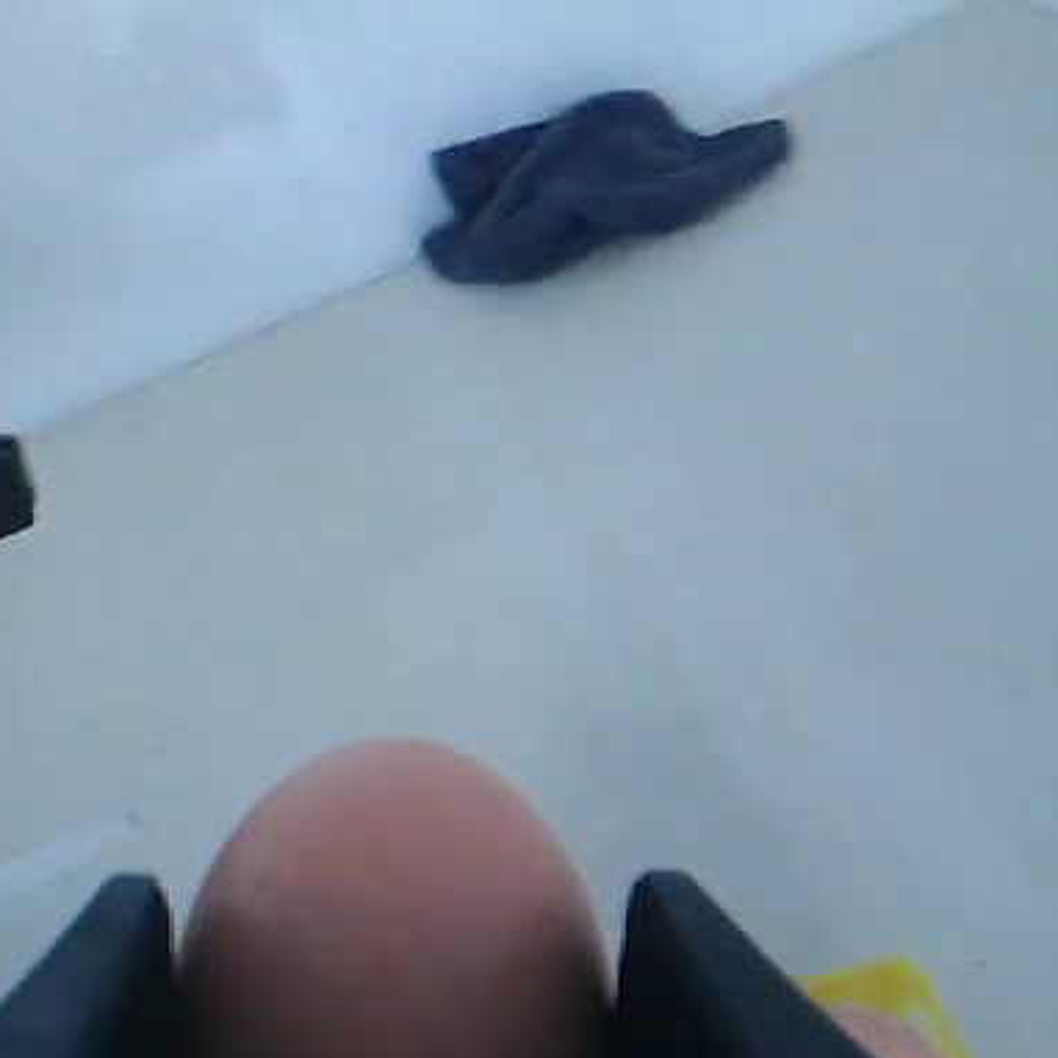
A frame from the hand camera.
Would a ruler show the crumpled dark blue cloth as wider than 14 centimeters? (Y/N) N.
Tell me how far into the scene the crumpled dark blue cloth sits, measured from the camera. 73.6 centimeters or so.
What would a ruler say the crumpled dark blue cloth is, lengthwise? Looks like 19.6 centimeters.
